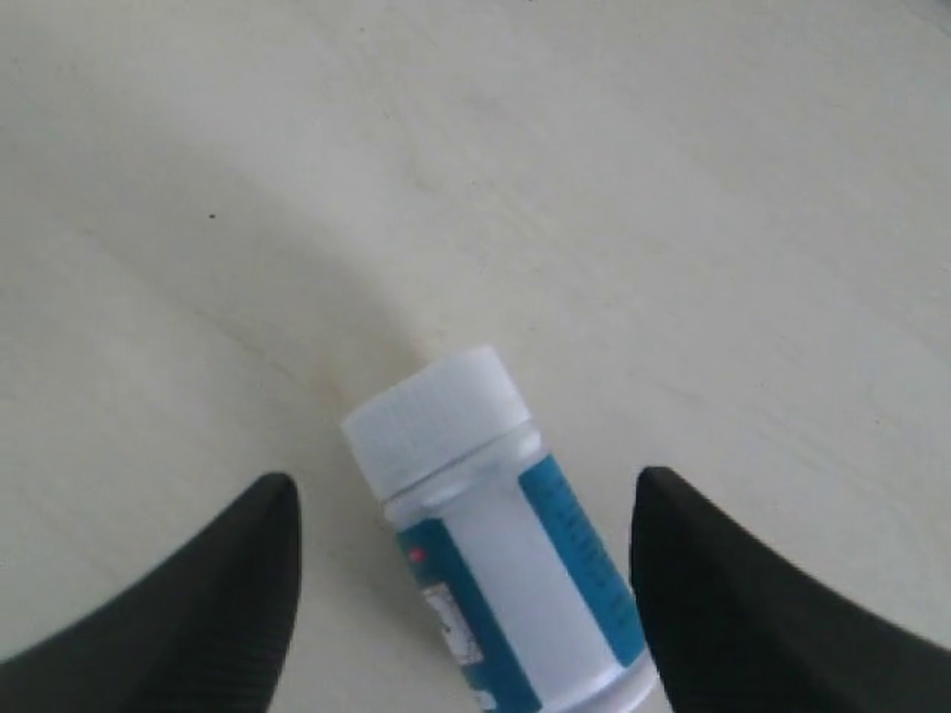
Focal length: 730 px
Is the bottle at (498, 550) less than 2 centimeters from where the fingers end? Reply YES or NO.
YES
